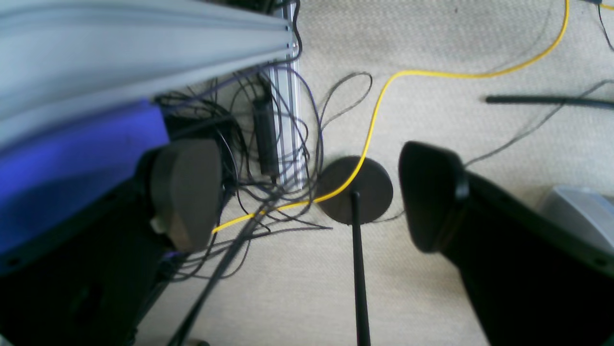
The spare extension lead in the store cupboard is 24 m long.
1. Along the viewing direction, how far away is the beige carpet floor at [455, 48]? Report lengths in millimetres. Format: JSON
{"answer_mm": 571}
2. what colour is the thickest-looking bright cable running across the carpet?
It's yellow.
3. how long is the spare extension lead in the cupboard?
It's 24 m long.
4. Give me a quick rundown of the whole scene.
The camera looks down at a light carpeted floor with loose dark cables and one yellow cable running across it. Two dark, blurry gripper fingers come in from the left and right, with a round dark disc on the floor between them. Silvery metal bars and a blue surface are on the left, and a pale grey object sits at the right edge.
5. how far the beige carpet floor at [455, 48] from the surface at [508, 167]
Report lengths in millimetres. Format: JSON
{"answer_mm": 343}
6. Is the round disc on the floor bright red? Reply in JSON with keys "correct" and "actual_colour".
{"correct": false, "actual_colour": "black"}
7. Along the viewing direction, how far away is the grey aluminium rail at [120, 43]? Report lengths in millimetres. Format: JSON
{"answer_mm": 138}
